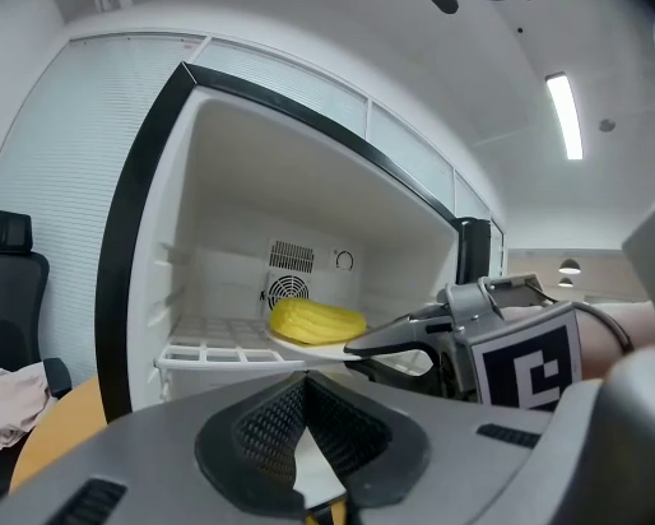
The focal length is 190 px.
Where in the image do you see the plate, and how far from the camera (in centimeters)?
[309,349], 18.0 centimeters

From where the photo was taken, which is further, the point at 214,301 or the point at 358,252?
the point at 358,252

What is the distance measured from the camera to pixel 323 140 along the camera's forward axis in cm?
14.1

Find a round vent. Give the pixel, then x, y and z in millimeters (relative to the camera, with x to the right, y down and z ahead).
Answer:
(289, 291), at (-67, 51, 333)

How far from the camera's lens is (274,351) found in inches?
6.78

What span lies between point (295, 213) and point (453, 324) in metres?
0.24

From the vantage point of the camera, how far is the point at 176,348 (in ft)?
0.41

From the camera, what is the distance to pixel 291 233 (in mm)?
340

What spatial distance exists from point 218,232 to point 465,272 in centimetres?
38.6

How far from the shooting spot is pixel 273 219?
0.32 m

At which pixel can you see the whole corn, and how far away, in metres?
[312, 324], 0.194 metres

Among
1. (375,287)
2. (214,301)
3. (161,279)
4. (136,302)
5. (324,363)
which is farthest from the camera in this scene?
(375,287)

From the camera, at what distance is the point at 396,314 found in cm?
33.8

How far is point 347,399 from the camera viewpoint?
0.07 meters

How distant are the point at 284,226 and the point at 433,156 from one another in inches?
70.38

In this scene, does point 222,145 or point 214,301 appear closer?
point 222,145

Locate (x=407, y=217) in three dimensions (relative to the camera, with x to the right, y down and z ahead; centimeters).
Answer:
(10.7, -6.1, 25.2)

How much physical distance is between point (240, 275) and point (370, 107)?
1463 millimetres

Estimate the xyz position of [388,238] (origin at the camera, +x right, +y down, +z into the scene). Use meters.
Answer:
(0.111, -0.044, 0.348)

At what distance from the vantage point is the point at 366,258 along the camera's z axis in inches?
16.87

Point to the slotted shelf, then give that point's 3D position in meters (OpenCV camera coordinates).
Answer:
[210, 354], at (-0.097, 0.077, 0.132)
